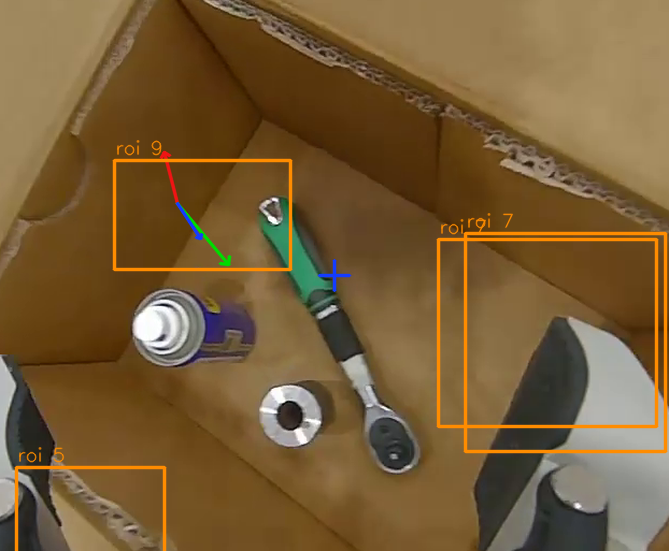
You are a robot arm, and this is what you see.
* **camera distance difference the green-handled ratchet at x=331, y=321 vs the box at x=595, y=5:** 15.8 cm.
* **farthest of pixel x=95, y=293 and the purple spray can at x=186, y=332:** Pixel x=95, y=293.
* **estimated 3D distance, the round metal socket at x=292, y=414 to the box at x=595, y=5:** 25.4 cm.
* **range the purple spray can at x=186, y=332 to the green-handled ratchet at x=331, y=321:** 10.1 cm.
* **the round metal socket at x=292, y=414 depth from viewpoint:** 31.7 cm.
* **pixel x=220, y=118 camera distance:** 34.9 cm.
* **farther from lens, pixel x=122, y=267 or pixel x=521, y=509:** Pixel x=122, y=267.
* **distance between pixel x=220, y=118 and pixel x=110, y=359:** 19.8 cm.
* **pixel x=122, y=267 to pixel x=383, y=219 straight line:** 17.9 cm.
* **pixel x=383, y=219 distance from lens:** 36.3 cm.
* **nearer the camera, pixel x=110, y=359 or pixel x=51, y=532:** Pixel x=51, y=532.
